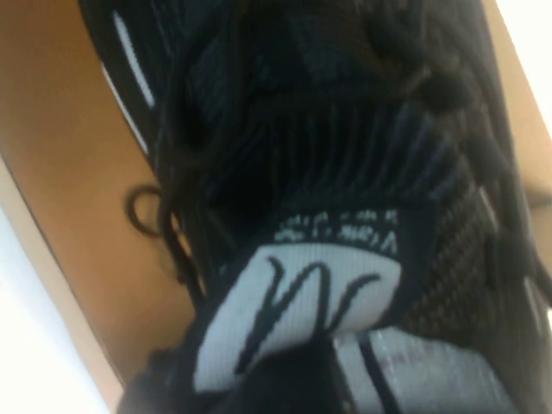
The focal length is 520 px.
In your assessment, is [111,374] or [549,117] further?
[549,117]

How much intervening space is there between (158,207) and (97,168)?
4.2 centimetres

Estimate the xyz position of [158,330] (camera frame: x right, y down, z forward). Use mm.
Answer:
(-67, 71, 315)

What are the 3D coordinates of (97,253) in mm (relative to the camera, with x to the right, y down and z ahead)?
(-99, 23, 302)

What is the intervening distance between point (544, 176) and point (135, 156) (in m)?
0.36

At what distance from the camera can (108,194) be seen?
0.31 meters

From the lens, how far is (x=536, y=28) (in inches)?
20.82

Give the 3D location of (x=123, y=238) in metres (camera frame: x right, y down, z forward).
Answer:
(-0.086, 0.015, 0.310)

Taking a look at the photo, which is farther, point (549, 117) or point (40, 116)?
point (549, 117)

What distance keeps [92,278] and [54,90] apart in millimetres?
110

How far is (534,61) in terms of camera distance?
0.54 m

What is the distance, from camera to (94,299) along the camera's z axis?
0.980 feet

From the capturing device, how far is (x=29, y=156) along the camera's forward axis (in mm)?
289

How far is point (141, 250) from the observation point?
0.31 m

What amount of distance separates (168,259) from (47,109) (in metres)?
0.11

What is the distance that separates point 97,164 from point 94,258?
0.06 meters

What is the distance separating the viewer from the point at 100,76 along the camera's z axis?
0.32 m

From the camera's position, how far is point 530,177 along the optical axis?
0.48m

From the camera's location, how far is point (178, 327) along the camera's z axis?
1.054ft

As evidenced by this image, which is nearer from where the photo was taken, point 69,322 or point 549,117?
point 69,322

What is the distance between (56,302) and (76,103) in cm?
11.5
